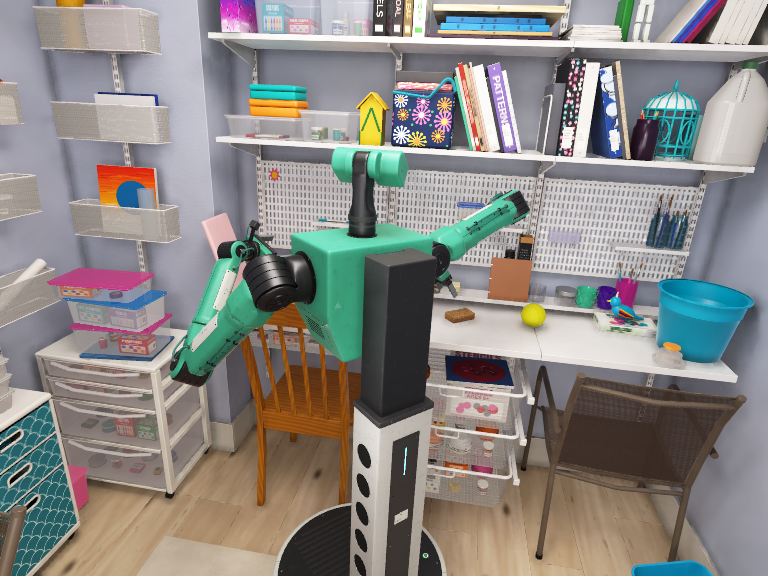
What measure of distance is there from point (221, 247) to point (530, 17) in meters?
1.272

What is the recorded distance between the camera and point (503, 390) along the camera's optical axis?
1842 mm

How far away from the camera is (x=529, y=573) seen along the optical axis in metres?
1.901

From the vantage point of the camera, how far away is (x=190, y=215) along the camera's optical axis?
2095 mm

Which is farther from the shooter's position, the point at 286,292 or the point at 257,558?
the point at 257,558

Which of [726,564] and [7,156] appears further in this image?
[7,156]

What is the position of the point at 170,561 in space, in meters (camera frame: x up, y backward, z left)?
(-1.075, -1.877, 0.839)

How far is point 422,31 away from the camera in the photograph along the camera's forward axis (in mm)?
1646

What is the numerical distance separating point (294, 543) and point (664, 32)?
7.236 ft

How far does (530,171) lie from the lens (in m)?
2.027

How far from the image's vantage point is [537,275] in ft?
7.123

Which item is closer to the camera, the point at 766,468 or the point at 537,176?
the point at 766,468

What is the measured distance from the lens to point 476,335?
183.0 cm

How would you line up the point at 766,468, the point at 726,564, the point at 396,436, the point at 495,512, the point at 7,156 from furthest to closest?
the point at 495,512
the point at 7,156
the point at 726,564
the point at 766,468
the point at 396,436

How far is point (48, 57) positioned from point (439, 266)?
73.54 inches

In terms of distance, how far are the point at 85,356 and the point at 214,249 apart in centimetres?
68.9

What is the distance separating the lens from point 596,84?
5.290 ft

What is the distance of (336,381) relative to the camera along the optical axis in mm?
2325

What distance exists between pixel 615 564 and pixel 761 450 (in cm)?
76.6

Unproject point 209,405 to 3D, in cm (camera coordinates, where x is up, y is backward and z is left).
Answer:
(-59.8, -243.1, 88.8)

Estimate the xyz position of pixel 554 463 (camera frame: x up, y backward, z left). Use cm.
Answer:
(-69.0, -187.8, -67.0)

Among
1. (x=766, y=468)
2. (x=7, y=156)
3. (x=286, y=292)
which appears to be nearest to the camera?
(x=286, y=292)

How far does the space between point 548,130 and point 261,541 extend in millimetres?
1972
